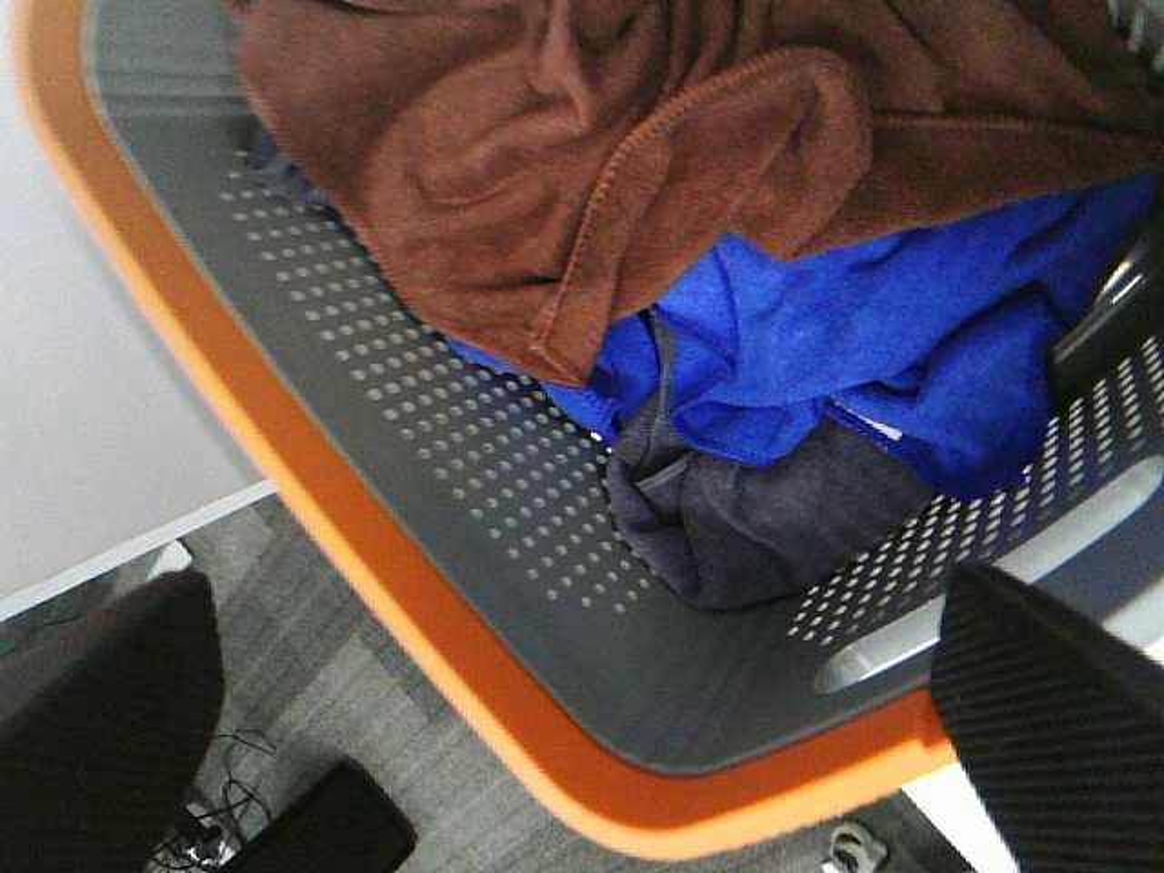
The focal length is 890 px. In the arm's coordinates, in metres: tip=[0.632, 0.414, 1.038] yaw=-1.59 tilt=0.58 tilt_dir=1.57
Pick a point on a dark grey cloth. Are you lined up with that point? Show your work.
Dark grey cloth: pixel (764, 519)
Spot straight below the gripper: (940, 295)
Error right in the image ≈ -0.048 m
Error up in the image ≈ -0.097 m
Image right, in the arm's axes = (cos(yaw), sin(yaw)) = (cos(-1.59), sin(-1.59)) = (-0.019, -1.000)
Image up, in the arm's axes = (-sin(yaw), cos(yaw)) = (1.000, -0.019)
Move = error right * image right + error up * image up = -0.048 * (-0.019, -1.000) + (-0.097) * (1.000, -0.019) = (-0.096, 0.050) m
New position = tip + move = (0.632, 0.414) + (-0.096, 0.050) = (0.536, 0.464) m
Length of the move = sqrt((-0.096)^2 + 0.050^2) = 0.108 m
Lined up (within 0.02 m)? 0.108 >= 0.02, so no
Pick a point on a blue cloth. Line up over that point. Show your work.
Blue cloth: pixel (873, 348)
Spot straight below the gripper: (940, 295)
Error right in the image ≈ -0.017 m
Error up in the image ≈ -0.019 m
Image right, in the arm's axes = (cos(yaw), sin(yaw)) = (cos(-1.59), sin(-1.59)) = (-0.019, -1.000)
Image up, in the arm's axes = (-sin(yaw), cos(yaw)) = (1.000, -0.019)
Move = error right * image right + error up * image up = -0.017 * (-0.019, -1.000) + (-0.019) * (1.000, -0.019) = (-0.019, 0.017) m
New position = tip + move = (0.632, 0.414) + (-0.019, 0.017) = (0.613, 0.431) m
Length of the move = sqrt((-0.019)^2 + 0.017^2) = 0.025 m
Lined up already (within 0.02 m)? 0.025 >= 0.02, so no
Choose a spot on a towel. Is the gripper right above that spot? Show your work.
Towel: pixel (548, 164)
Spot straight below the gripper: (940, 295)
Error right in the image ≈ -0.146 m
Error up in the image ≈ 0.031 m
Image right, in the arm's axes = (cos(yaw), sin(yaw)) = (cos(-1.59), sin(-1.59)) = (-0.019, -1.000)
Image up, in the arm's axes = (-sin(yaw), cos(yaw)) = (1.000, -0.019)
Move = error right * image right + error up * image up = -0.146 * (-0.019, -1.000) + 0.031 * (1.000, -0.019) = (0.034, 0.145) m
New position = tip + move = (0.632, 0.414) + (0.034, 0.145) = (0.666, 0.559) m
Length of the move = sqrt(0.034^2 + 0.145^2) = 0.149 m
Lined up (within 0.02 m)? 0.149 >= 0.02, so no
